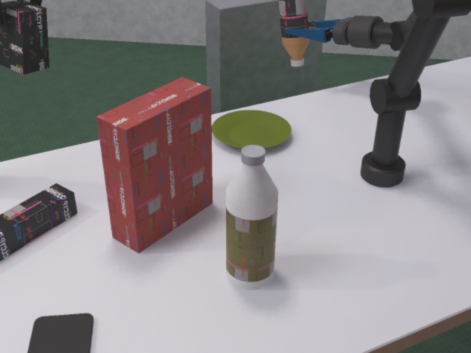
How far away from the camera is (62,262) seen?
0.895 metres

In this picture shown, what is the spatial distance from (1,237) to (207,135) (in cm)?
33.4

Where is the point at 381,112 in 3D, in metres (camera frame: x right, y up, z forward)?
(0.234, 0.102, 0.989)

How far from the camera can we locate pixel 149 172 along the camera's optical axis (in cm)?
86.3

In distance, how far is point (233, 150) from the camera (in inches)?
45.72

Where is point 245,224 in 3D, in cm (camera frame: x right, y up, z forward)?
(1.3, -6.2, 78.9)

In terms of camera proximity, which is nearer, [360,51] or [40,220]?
[40,220]

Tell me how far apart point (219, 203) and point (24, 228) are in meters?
0.307

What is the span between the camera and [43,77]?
11.762 ft

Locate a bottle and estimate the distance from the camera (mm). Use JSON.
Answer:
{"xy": [291, 21], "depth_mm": 1360}

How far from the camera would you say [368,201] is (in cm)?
102.8

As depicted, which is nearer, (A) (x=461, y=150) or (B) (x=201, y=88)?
(B) (x=201, y=88)

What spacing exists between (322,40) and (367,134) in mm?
228

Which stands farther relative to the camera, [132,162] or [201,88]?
[201,88]

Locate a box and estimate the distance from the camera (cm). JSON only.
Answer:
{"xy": [157, 162], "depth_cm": 86.9}

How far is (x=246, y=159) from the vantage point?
759 millimetres

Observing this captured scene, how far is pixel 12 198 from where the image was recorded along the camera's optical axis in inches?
40.43

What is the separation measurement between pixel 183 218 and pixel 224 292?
0.167 m

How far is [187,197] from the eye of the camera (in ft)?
3.134
